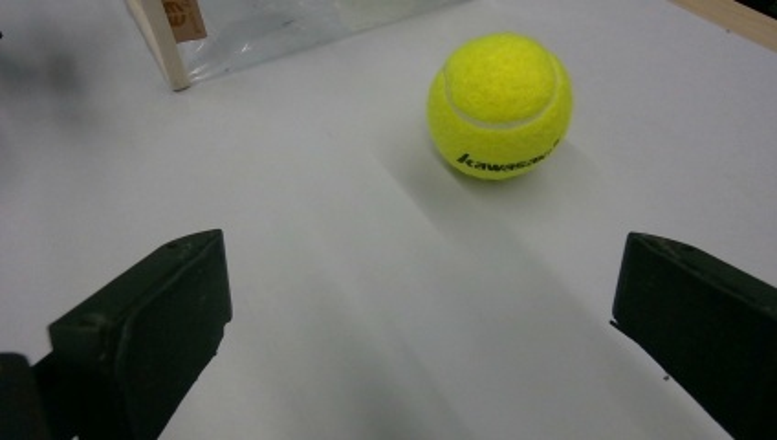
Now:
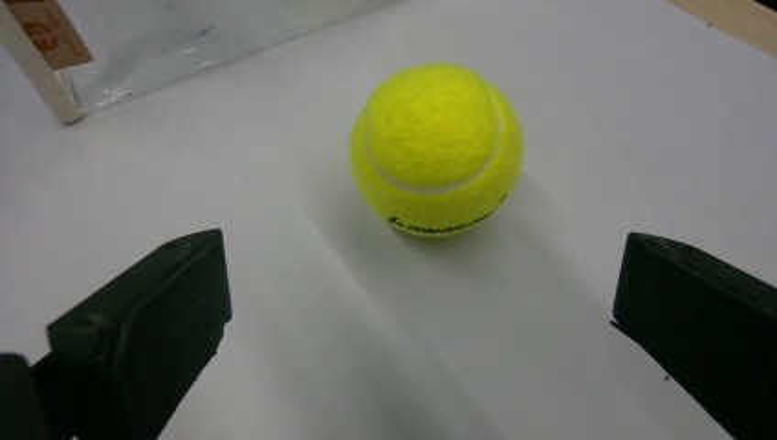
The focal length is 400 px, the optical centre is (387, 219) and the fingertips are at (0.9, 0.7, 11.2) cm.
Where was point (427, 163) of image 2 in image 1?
[500, 102]
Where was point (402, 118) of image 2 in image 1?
[480, 68]
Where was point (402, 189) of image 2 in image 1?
[476, 126]
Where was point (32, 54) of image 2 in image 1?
[165, 27]
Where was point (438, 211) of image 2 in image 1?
[505, 145]
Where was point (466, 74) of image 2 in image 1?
[529, 39]
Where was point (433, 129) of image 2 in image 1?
[506, 75]
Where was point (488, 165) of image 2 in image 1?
[548, 107]
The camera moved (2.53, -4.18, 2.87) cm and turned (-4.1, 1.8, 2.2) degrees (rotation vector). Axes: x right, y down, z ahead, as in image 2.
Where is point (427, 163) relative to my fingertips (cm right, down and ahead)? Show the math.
Match in image 1: (500, 102)
Lens distortion: small
With the camera's turn undone = (500, 102) rotated by (4.1, -1.8, -2.2) degrees = (484, 67)
Parallax in y = 67 - 163 = -96 px
Pixels from centre = 67 - 219 = -152 px
Depth = (focal length * move down - pixels from centre * move ahead) / parallax = (400 * (-4.18) - (-152) * 2.87) / (-96) = (-1672 - (-436.24)) / (-96) = -1235.76 / (-96) = 12.9 cm
Right of the camera = (x - centre x) * depth / focal length = (427 - 387) * 12.9 / 400 = 1.3 cm
Down from the camera = (y - centre y) * depth / focal length = (163 - 219) * 12.9 / 400 = -1.8 cm
From the fingertips = (right, down, depth) - fingertips = (1.3, -1.8, 12.9) - (0.9, 0.7, 11.2) = (0.4, -2.5, 1.7) cm
Between the fingers? no
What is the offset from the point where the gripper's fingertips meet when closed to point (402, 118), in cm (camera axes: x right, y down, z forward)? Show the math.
Match in image 1: (480, 68)
Lens distortion: small
With the camera's turn undone = (480, 68) rotated by (4.1, -1.8, -2.2) degrees = (463, 32)
Parallax in y = 32 - 118 = -86 px
Pixels from centre = 32 - 219 = -187 px
Depth = (focal length * move down - pixels from centre * move ahead) / parallax = (400 * (-4.18) - (-187) * 2.87) / (-86) = (-1672 - (-536.69)) / (-86) = -1135.31 / (-86) = 13.2 cm
Right of the camera = (x - centre x) * depth / focal length = (402 - 387) * 13.2 / 400 = 0.5 cm
Down from the camera = (y - centre y) * depth / focal length = (118 - 219) * 13.2 / 400 = -3.3 cm
From the fingertips = (right, down, depth) - fingertips = (0.5, -3.3, 13.2) - (0.9, 0.7, 11.2) = (-0.4, -4.0, 2.0) cm
Between the fingers? no
